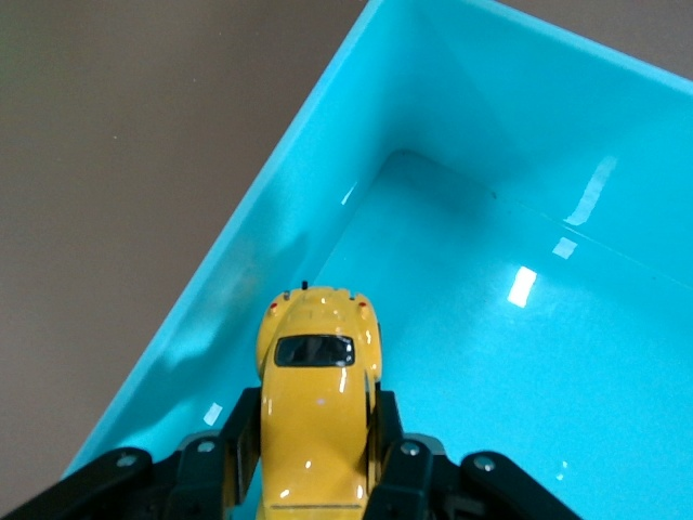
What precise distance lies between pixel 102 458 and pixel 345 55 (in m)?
0.135

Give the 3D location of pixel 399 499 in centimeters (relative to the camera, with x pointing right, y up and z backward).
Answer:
(1.1, -5.1, -8.9)

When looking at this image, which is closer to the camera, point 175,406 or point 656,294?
point 175,406

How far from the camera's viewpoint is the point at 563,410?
0.199m

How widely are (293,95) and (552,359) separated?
200 mm

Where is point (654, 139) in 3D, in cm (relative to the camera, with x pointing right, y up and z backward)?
(10.6, 4.3, -14.4)

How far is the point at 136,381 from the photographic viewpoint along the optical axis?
124 millimetres

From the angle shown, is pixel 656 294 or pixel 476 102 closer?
pixel 476 102

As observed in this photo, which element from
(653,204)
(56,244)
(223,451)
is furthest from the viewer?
(56,244)

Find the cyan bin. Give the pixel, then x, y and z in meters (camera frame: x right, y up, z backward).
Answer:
(606, 130), at (0.094, 0.048, -0.151)

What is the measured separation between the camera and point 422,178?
9.00 inches

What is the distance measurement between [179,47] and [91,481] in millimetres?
247

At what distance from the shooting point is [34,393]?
21.8 cm

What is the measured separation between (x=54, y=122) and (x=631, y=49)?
0.341 m

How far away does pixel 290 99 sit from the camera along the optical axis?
24.4 cm

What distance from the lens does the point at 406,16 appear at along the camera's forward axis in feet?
0.498

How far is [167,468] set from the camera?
0.113 m

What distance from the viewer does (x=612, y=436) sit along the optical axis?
0.640ft

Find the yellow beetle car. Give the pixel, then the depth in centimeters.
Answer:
[317,406], 13.6 centimeters
